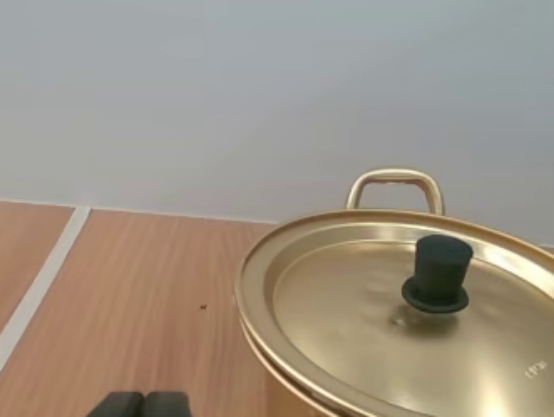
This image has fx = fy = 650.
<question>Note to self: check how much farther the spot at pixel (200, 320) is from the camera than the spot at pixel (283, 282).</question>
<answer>0.085m</answer>
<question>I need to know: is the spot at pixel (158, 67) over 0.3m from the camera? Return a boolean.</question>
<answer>true</answer>
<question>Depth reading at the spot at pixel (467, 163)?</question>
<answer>0.477m</answer>
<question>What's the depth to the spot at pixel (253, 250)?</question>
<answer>0.305m</answer>
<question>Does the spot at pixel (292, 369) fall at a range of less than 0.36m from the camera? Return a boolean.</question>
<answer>true</answer>
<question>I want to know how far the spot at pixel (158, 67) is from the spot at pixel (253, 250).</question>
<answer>0.198m</answer>
